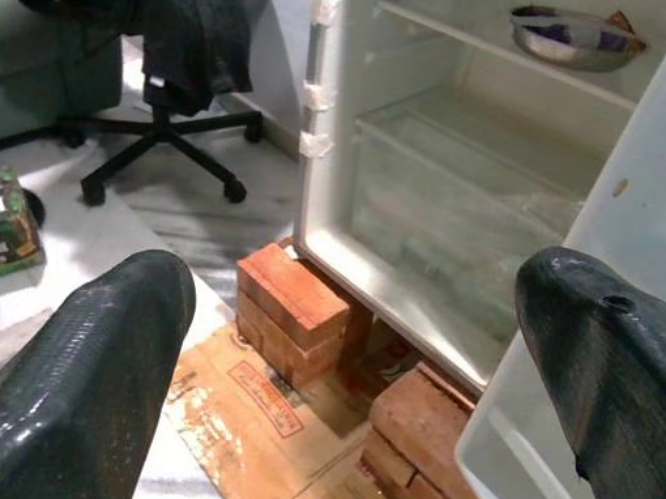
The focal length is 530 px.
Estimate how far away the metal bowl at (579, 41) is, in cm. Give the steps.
Real span: about 14.0 cm
Edges: (512, 29), (640, 52)
Span in the image = sqrt((640 - 512)^2 + (52 - 29)^2) = 130 px
Distance from the camera = focal length * real span / span in the image = 530 * 14.0 / 130 = 57.1 cm
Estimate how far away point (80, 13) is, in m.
1.04
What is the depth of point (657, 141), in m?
0.35
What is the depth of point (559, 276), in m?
0.09
